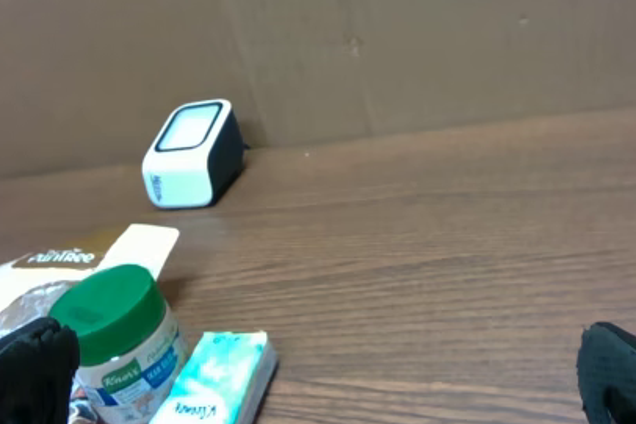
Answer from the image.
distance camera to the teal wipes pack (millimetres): 285
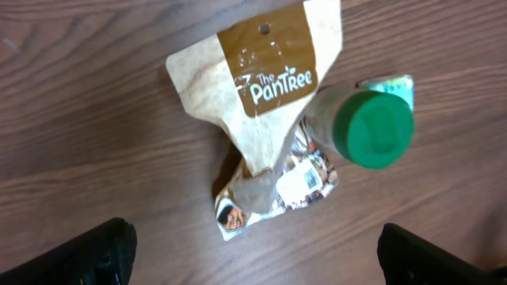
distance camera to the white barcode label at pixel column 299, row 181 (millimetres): 275
